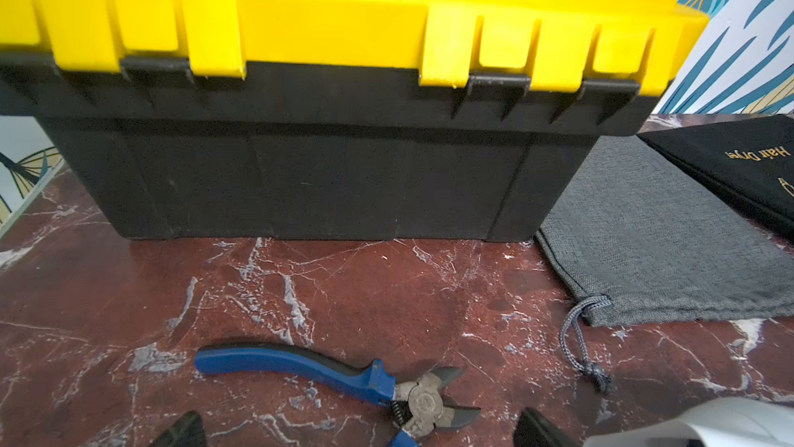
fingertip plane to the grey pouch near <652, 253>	17.2cm
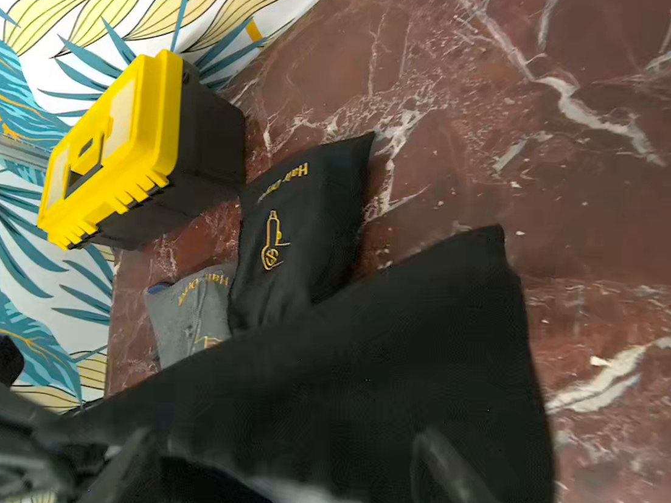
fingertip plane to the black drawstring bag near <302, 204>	33.2cm
